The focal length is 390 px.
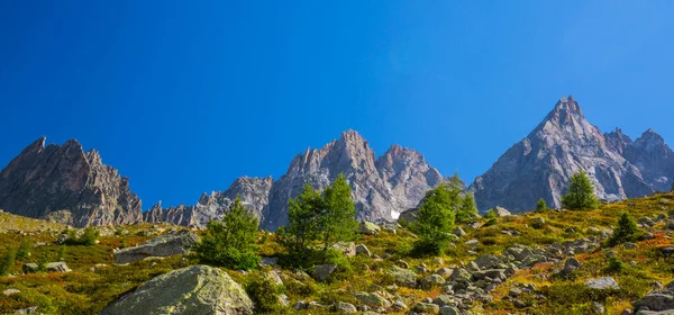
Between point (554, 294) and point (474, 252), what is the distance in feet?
57.4

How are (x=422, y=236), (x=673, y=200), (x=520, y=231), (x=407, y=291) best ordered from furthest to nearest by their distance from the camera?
(x=673, y=200) > (x=520, y=231) > (x=422, y=236) > (x=407, y=291)

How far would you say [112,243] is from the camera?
150 ft

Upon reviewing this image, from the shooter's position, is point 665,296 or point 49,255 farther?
point 49,255

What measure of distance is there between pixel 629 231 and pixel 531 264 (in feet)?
31.3

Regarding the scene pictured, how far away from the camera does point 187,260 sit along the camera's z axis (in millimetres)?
27219

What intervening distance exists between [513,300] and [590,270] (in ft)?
18.5

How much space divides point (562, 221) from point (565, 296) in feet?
129

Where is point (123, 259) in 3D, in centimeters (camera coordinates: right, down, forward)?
(-1998, 949, 3616)

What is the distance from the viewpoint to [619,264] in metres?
17.2

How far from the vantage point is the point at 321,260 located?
973 inches

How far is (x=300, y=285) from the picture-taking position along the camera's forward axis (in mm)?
18156

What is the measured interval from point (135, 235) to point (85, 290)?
38163 millimetres

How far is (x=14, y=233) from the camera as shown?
56969 mm

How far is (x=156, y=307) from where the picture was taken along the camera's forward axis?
12586mm

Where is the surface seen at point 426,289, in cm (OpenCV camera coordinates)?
(452, 668, 1959)

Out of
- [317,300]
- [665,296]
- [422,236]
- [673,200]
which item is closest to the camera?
[665,296]

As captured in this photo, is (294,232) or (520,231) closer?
(294,232)

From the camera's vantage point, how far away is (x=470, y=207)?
64.4 meters

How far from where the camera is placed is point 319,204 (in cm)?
2725

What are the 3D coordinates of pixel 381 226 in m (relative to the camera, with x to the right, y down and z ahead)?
(5.97, 9.30, 52.12)

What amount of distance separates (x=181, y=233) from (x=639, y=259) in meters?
36.6

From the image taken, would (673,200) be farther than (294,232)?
Yes
